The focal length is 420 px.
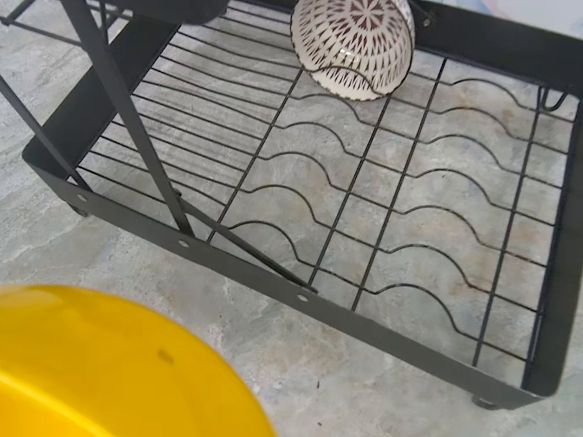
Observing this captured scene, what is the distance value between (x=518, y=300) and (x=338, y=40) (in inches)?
10.81

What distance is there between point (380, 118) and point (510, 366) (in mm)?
223

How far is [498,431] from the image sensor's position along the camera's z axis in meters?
0.286

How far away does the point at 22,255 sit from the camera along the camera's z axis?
371mm

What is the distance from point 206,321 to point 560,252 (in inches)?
10.62

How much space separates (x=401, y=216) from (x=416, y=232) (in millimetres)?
18

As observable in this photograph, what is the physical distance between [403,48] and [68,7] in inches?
11.73

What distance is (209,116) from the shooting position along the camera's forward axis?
16.78 inches

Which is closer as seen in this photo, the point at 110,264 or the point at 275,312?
the point at 275,312

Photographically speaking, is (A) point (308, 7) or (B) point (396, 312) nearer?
(B) point (396, 312)

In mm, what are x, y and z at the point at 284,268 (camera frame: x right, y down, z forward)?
(-6, 37, 323)

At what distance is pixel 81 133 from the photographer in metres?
0.379

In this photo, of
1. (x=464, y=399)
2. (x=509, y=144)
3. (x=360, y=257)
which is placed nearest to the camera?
(x=464, y=399)

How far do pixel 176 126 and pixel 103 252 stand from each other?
13.7cm

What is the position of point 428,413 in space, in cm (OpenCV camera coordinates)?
(9.7, 13.1, 29.3)

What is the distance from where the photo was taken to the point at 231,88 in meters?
0.442

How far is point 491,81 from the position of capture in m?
0.408

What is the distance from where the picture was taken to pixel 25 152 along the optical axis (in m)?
0.334

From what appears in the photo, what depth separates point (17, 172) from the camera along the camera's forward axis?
41.5 cm

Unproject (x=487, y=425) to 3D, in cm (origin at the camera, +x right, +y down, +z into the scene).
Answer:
(13.7, 13.7, 28.8)

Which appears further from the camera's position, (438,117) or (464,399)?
(438,117)

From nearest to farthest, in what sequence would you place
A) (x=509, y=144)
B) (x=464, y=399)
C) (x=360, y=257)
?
(x=464, y=399) < (x=360, y=257) < (x=509, y=144)

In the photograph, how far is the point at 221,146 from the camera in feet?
1.338
